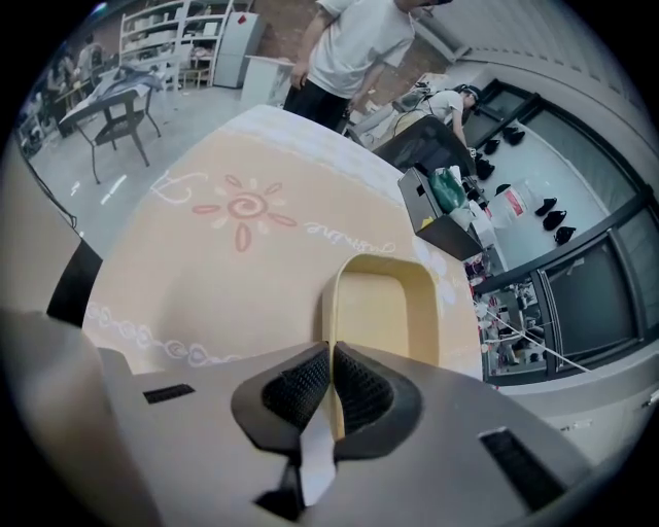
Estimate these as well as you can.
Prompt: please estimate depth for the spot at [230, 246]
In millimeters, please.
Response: Estimated at 152 mm.

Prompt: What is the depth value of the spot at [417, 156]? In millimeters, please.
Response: I'd estimate 662 mm.

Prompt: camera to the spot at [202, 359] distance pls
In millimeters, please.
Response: It's about 103 mm away.

